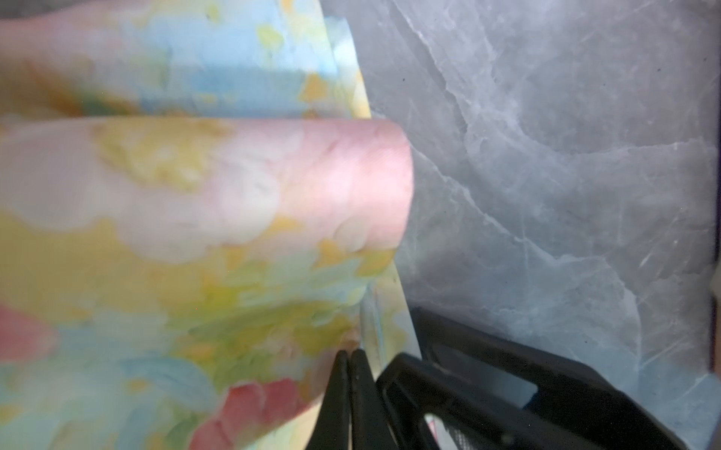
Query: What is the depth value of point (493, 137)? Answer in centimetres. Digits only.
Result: 12.2
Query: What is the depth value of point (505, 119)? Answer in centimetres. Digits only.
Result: 12.3
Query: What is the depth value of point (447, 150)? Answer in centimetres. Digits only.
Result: 11.6
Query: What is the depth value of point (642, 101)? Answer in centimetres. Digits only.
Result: 14.3
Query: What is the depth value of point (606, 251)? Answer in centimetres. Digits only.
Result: 14.5
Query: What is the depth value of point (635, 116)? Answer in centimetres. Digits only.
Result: 14.3
